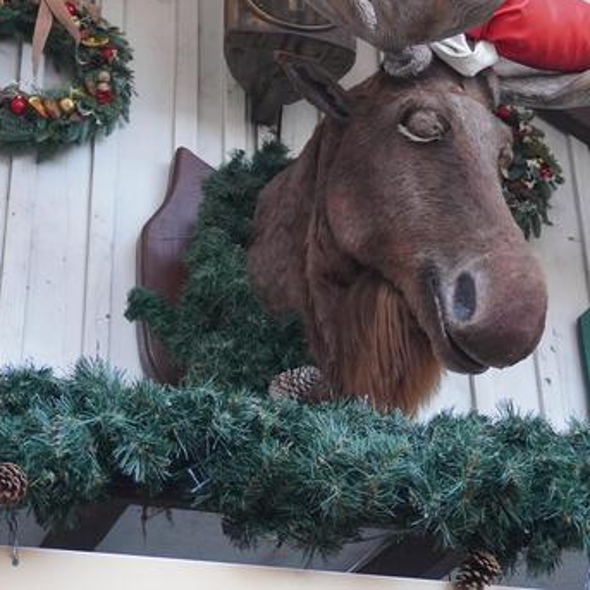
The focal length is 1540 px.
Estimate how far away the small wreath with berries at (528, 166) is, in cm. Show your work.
Endpoints: (528, 110), (534, 238)
Physical size ~ 30.2 cm
Size in the image = sqrt((534 - 528)**2 + (238 - 110)**2) = 128 px
Depth = focal length * physical size / size in the image = 1540 * 30.2 / 128 = 363.3 cm
